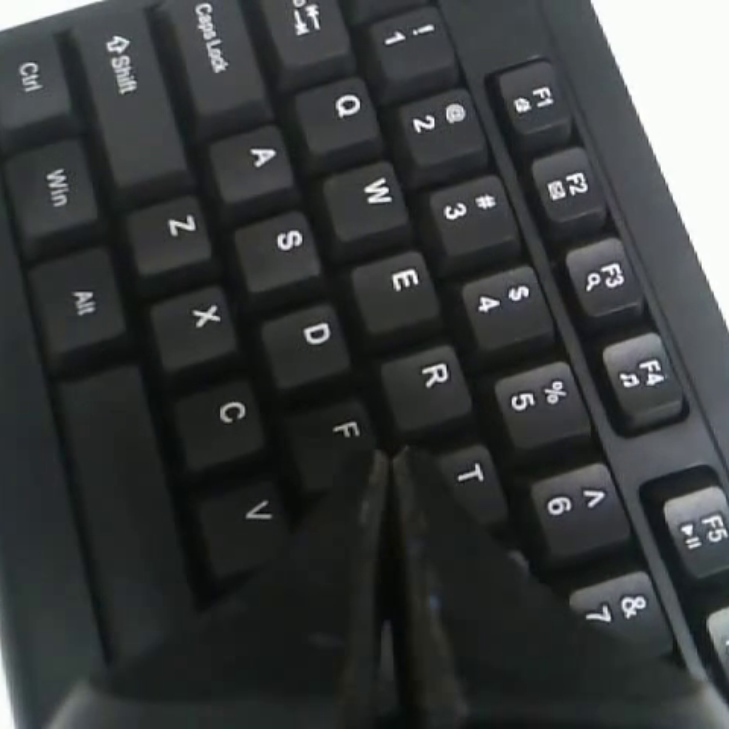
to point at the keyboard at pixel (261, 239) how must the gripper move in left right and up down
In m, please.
left 0.023 m, up 0.041 m
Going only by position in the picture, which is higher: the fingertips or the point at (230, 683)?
the fingertips
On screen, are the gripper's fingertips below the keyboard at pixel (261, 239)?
yes
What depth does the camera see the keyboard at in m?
0.141 m
